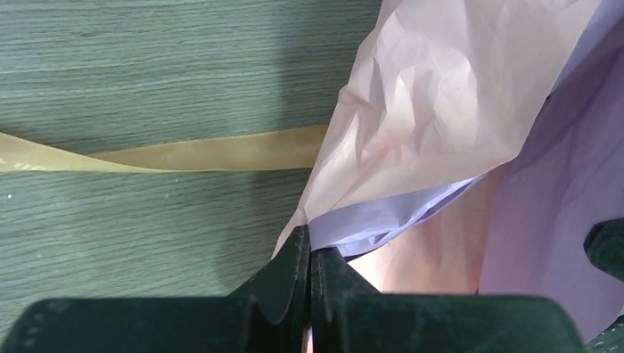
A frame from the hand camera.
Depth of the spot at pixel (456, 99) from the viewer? Around 0.133 m.
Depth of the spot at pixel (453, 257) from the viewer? Around 0.230 m.
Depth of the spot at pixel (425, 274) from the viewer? Around 0.231 m.
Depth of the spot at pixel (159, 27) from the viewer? Around 0.187 m.
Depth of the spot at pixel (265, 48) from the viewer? Around 0.204 m.
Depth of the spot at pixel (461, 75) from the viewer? Around 0.133 m.
